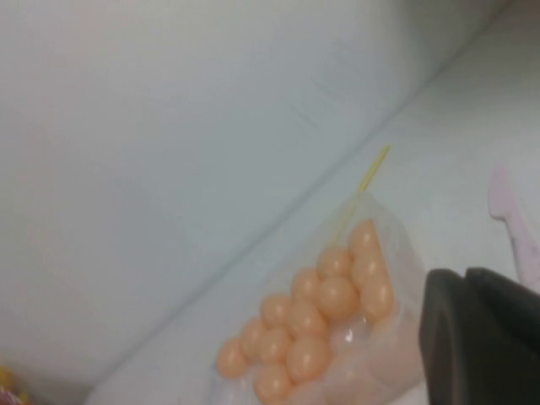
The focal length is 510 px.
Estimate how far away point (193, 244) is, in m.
0.87
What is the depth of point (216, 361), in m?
0.64
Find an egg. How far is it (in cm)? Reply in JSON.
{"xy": [231, 363], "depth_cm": 61.6}
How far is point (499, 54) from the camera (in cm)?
60.3
